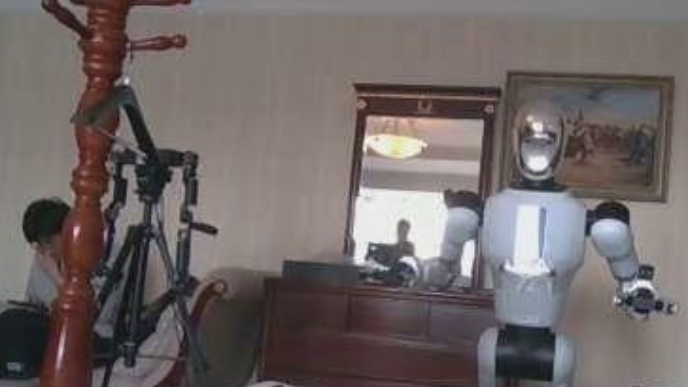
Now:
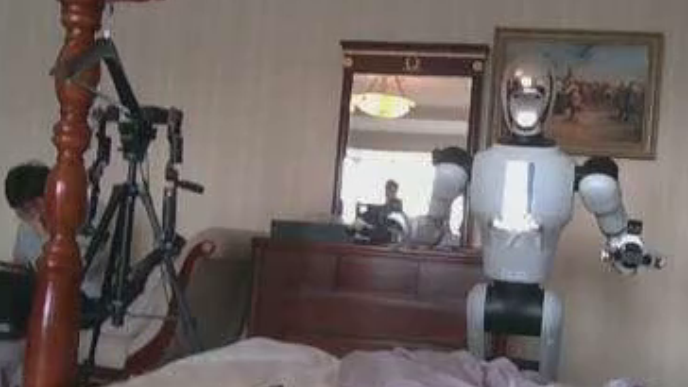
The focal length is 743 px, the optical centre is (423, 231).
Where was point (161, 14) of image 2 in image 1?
[179, 59]
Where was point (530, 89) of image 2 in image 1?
[541, 135]
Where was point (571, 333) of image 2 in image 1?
[583, 377]
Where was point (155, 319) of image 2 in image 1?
[166, 360]
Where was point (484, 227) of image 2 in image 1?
[496, 271]
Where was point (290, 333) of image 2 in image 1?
[300, 374]
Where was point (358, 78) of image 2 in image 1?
[371, 119]
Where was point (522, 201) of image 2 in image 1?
[534, 245]
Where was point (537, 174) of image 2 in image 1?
[549, 219]
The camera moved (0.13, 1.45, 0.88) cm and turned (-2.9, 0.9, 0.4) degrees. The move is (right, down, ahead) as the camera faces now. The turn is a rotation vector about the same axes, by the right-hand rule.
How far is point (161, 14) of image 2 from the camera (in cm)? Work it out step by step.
Same point in image 1: (179, 59)
Lens distortion: small
With the camera's turn undone = (179, 59) rotated by (2.9, -0.9, -0.4) degrees = (161, 20)
Parallax in y = 20 - 14 = 6 px, too small to triangulate
Depth ≈ 395.2 cm
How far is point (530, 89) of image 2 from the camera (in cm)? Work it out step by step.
Same point in image 1: (541, 135)
Lens distortion: small
With the camera's turn undone = (541, 135) rotated by (2.9, -0.9, -0.4) degrees = (529, 96)
Parallax in y = 96 - 89 = 7 px, too small to triangulate
Depth ≈ 195.1 cm
